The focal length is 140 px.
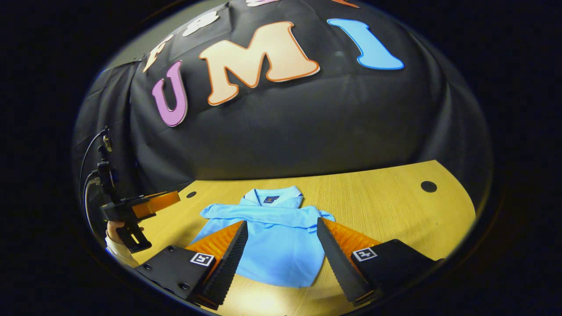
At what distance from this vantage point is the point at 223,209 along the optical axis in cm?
37.2

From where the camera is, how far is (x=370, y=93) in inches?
11.08

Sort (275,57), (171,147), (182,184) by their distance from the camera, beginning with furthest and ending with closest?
(182,184)
(171,147)
(275,57)

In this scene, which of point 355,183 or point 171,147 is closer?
point 355,183

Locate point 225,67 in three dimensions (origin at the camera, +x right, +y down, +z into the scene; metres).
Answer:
(-0.179, -0.341, 0.325)

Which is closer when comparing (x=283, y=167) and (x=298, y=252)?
(x=298, y=252)

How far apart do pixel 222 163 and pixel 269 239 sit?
384 mm

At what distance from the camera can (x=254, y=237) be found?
254 millimetres

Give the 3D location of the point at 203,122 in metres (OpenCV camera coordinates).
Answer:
(-0.276, -0.160, 0.430)

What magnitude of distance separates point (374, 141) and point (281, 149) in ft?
0.945

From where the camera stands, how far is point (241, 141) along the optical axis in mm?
449

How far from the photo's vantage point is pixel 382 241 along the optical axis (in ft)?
0.522

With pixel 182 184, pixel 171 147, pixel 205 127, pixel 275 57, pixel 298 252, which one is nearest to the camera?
pixel 298 252

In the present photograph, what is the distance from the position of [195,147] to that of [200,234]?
1.245ft

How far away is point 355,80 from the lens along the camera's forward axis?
27.7 centimetres

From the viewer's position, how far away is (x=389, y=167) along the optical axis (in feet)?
1.215

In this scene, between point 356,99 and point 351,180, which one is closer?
point 356,99

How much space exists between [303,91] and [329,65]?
121 millimetres

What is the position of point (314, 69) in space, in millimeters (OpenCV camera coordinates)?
(88, -280, 293)

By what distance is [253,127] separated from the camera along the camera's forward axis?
413 millimetres

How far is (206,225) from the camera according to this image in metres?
0.312

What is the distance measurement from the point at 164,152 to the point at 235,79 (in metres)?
0.561

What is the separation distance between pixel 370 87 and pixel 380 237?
401 millimetres
